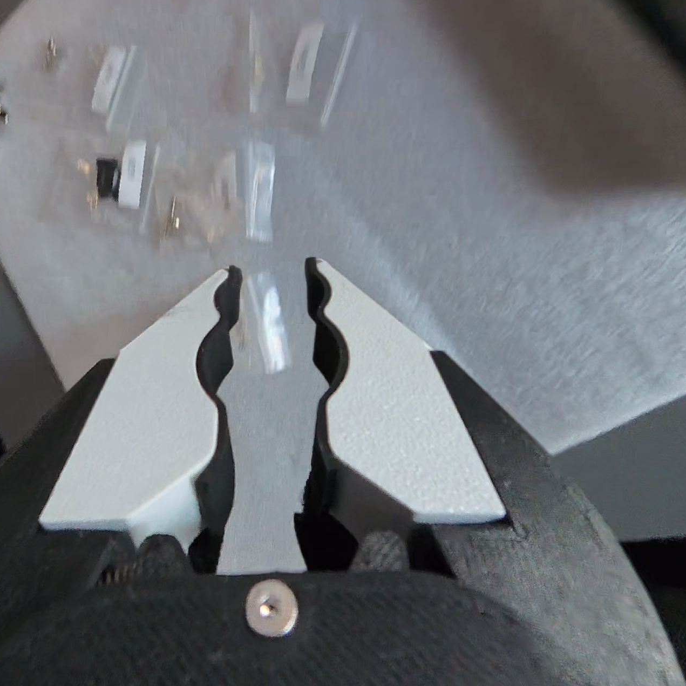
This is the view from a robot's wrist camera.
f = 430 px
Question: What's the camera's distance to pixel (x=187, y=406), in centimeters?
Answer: 8.0 cm.

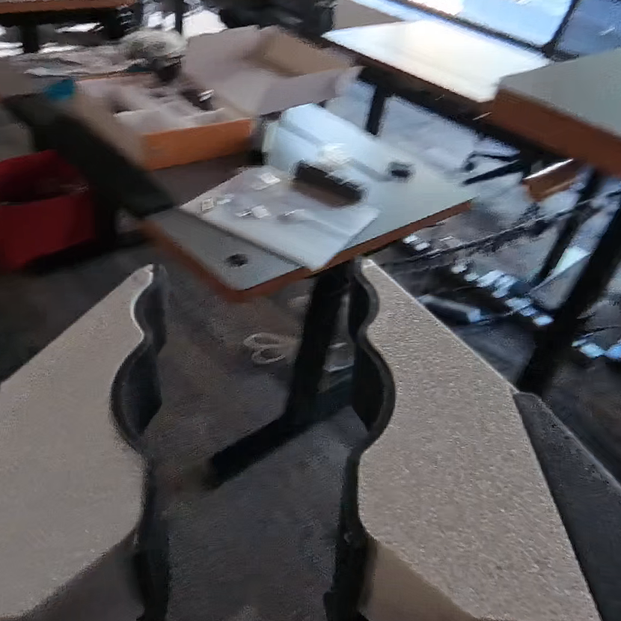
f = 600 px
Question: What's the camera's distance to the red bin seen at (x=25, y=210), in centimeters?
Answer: 190.2 cm.

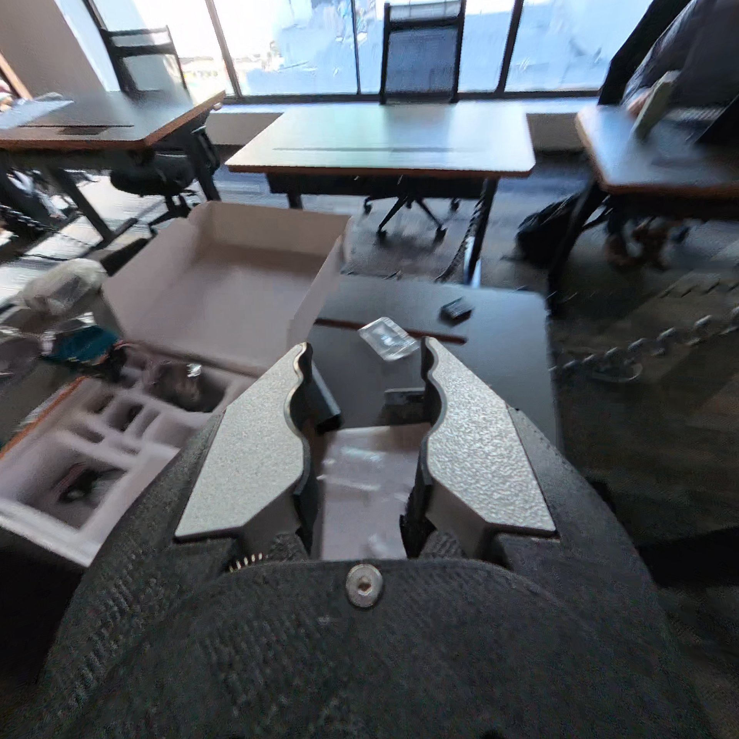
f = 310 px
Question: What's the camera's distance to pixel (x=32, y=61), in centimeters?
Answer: 292.4 cm.

